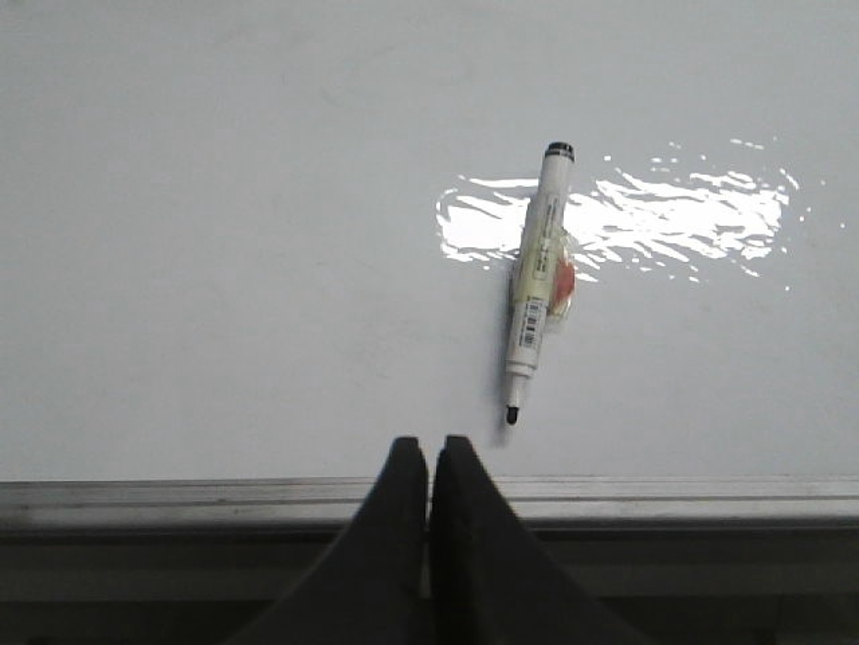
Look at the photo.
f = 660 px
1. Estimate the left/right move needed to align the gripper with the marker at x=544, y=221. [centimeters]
Around 5.7 centimeters right.
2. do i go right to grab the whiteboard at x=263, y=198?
No.
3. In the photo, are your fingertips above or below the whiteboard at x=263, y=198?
The fingertips appear below the whiteboard at x=263, y=198 in the photo.
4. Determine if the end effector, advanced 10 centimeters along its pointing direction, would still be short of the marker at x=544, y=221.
Yes.
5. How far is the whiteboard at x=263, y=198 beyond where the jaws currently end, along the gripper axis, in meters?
About 0.239 meters, forward only.
